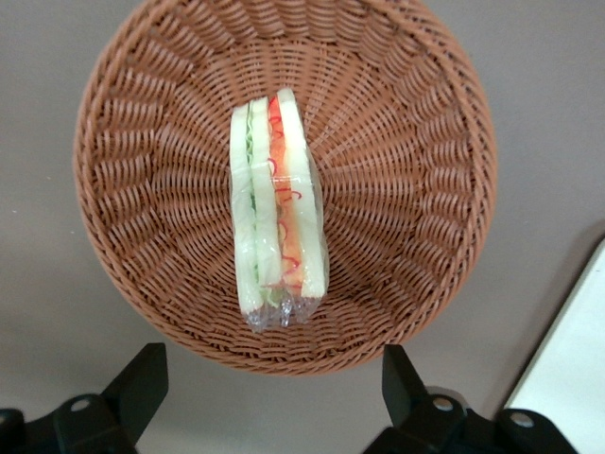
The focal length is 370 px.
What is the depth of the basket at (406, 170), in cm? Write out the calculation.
Real size ≈ 29.1 cm
Edge pixels: (77, 187), (495, 187)
Size in the image = 495 − 77 = 418 px
Depth = focal length × real size ÷ size in the image = 370 × 29.1 ÷ 418 = 25.8 cm
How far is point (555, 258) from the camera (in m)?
0.314
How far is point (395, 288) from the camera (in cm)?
29.7
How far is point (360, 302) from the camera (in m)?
0.312
